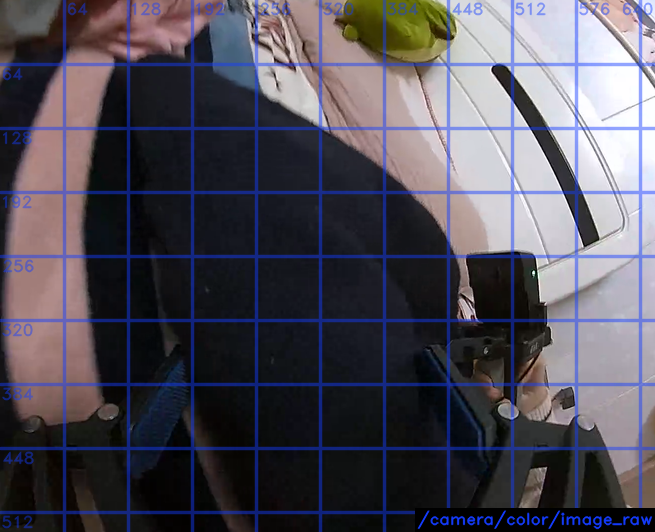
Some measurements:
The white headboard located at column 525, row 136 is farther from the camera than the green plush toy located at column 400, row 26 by 0.152 meters.
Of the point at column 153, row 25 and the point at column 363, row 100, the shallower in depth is the point at column 153, row 25.
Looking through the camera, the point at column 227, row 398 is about 0.091 meters away.
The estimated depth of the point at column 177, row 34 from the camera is 0.154 meters.
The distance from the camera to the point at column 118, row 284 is 0.095 meters.
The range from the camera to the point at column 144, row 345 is 0.096 meters.
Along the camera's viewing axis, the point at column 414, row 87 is 0.637 meters out.
